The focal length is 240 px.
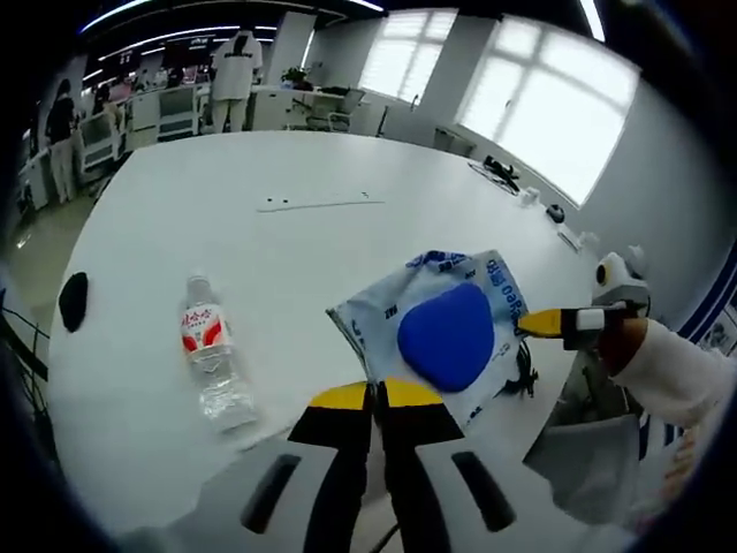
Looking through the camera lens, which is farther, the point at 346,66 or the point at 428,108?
the point at 346,66

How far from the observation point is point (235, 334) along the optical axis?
241 mm

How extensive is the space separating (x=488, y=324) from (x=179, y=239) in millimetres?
449

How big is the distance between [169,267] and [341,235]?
299 mm

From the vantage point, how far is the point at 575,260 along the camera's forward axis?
33.92 inches

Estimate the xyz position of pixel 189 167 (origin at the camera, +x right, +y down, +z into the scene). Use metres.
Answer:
(-0.496, -0.284, 0.456)

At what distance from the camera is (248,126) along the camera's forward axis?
2.28 meters

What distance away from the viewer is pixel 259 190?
458 mm

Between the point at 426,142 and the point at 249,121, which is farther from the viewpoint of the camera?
the point at 249,121

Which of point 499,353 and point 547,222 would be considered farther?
point 547,222

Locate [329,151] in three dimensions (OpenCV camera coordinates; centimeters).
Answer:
(-15.8, -41.8, 74.2)

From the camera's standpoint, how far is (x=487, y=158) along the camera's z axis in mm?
1581

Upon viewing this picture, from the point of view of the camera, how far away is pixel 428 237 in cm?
51.6

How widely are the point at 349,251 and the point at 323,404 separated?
327mm

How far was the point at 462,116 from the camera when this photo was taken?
232.7cm

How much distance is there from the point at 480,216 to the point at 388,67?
395.3cm

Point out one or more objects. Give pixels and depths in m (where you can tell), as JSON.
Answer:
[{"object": "water bottle", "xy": [211, 351]}, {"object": "clear pouch", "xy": [378, 323]}, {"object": "white table", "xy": [288, 254], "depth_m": 0.357}]

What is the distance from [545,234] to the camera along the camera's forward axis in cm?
91.7
